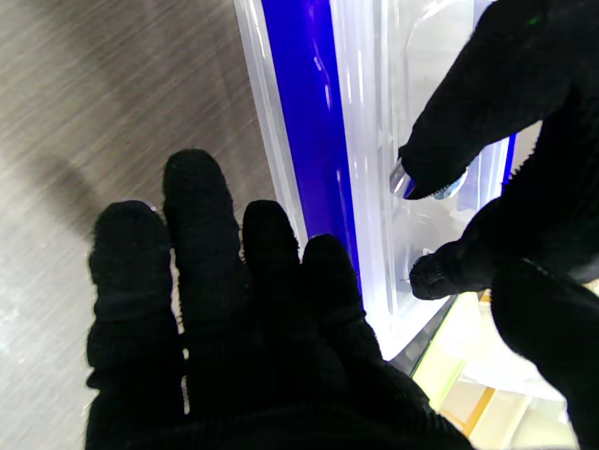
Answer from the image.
* **pixel <82, 82> depth value (cm):** 12
* **range to pixel <498, 252> (cm):** 11
* **camera range to pixel <148, 318> (cm):** 9
* **range to pixel <10, 287> (cm):** 12
* **lens-to-pixel <37, 332> distance (cm):** 13
* **camera-to-pixel <63, 69> distance (cm):** 11
* **depth to pixel <348, 321> (cm):** 11
